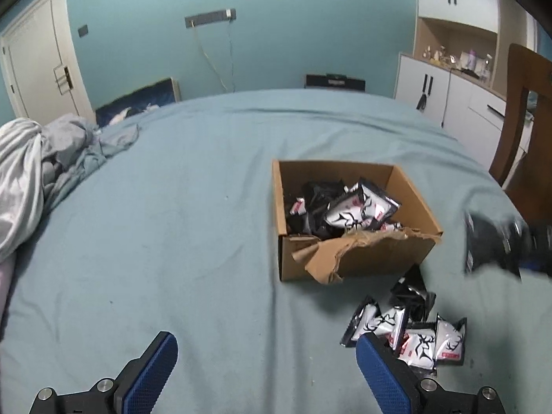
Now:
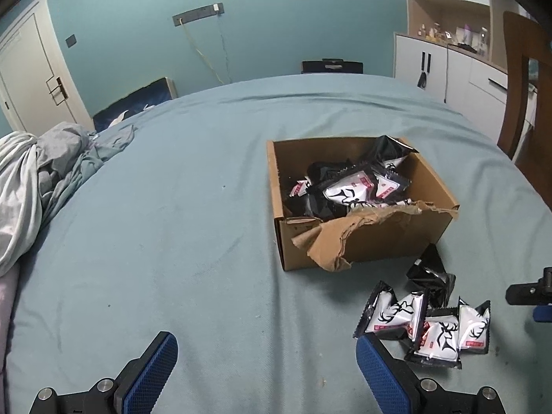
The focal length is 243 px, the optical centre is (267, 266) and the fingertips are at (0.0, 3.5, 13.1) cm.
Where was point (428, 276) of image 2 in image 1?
[410, 293]
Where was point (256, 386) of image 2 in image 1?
[252, 382]
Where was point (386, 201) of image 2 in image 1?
[377, 221]
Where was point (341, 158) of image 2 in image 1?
[336, 178]
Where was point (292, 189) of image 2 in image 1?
[292, 206]
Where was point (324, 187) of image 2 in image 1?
[326, 213]
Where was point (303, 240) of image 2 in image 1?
[302, 255]
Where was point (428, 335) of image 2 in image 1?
[407, 345]
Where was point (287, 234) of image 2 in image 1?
[288, 249]
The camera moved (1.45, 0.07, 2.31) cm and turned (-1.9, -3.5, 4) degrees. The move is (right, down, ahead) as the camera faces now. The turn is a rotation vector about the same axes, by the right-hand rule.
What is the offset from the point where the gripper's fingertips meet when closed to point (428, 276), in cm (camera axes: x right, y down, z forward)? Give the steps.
Same point in image 1: (410, 293)
Lens distortion: too large to triangulate
Depth ≈ 18.9 cm
Right of the camera ≈ 14.8 cm
Down from the camera ≈ 0.9 cm
From the fingertips = (right, down, depth) - fingertips = (14.8, 0.9, 18.9) - (0.0, 3.5, 13.1) = (14.8, -2.6, 5.8) cm
Would the fingertips close on that exact spot? no
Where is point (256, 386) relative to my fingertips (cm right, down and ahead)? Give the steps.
Same point in image 1: (252, 382)
Lens distortion: small
Without the rotation = (252, 382) rotated by (1.9, 3.5, -4) degrees = (275, 372)
Disparity in x = 275 - 256 = 19 px
Pixels from centre = 275 - 267 = 8 px
Depth = (focal length × move right - pixels from centre × move ahead) / disparity = (243 × 1.45 - 8 × 2.31) / 19 = (352.35 - 18.48) / 19 = 333.87 / 19 = 17.6 cm
Right of the camera ≈ -0.9 cm
Down from the camera ≈ 9.5 cm
From the fingertips = (right, down, depth) - fingertips = (-0.9, 9.5, 17.6) - (0.0, 3.5, 13.1) = (-0.9, 6.0, 4.5) cm
Would the fingertips close on that exact spot? no
